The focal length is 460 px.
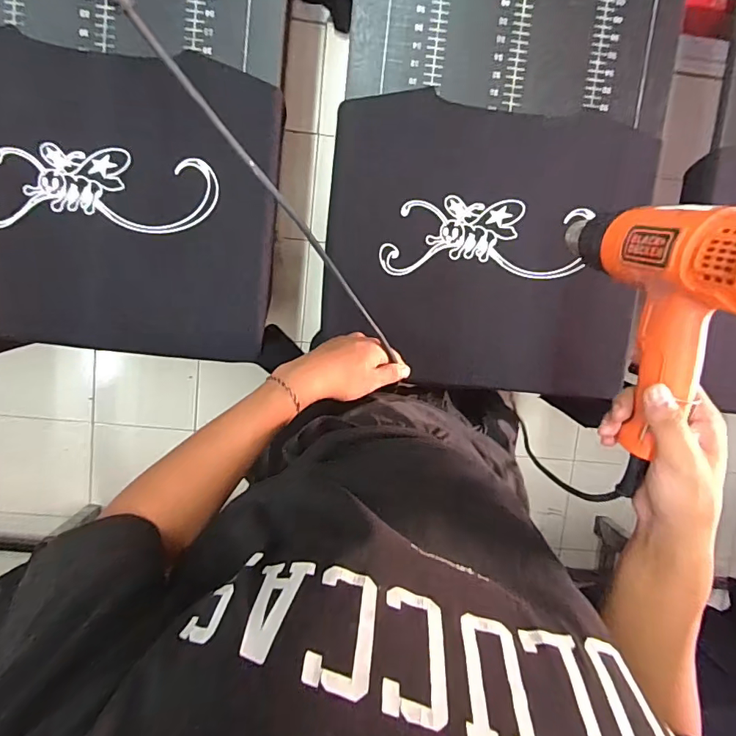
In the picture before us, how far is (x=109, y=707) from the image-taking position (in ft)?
0.68

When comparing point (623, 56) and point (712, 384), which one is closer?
point (623, 56)

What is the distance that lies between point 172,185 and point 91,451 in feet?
4.36

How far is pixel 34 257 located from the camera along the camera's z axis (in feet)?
1.85

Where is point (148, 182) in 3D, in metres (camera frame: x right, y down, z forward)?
(-0.267, -0.225, 0.565)

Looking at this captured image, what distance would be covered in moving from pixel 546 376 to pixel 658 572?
0.30m

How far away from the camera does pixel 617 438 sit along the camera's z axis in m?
0.38

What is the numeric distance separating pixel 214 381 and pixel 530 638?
1.41 meters

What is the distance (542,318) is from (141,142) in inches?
21.25

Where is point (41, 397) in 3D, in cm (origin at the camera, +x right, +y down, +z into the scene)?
(-115.3, 10.5, 164.0)

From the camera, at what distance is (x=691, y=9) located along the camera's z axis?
2.083 feet

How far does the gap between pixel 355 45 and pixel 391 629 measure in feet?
2.00

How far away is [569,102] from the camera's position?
0.58 m

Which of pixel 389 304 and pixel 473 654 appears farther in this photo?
pixel 389 304

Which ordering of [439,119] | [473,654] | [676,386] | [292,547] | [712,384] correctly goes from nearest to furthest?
1. [473,654]
2. [292,547]
3. [676,386]
4. [439,119]
5. [712,384]

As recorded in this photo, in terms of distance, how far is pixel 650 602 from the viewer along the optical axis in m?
0.37

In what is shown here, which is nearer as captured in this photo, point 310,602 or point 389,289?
point 310,602

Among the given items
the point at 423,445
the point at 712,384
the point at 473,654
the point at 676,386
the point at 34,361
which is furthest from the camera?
the point at 34,361

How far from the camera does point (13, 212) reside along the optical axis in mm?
555

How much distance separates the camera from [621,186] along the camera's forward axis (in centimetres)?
59.2

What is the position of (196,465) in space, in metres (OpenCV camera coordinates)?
(-0.149, 0.085, 0.405)

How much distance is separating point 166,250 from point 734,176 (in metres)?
0.73

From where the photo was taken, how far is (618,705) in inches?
9.89
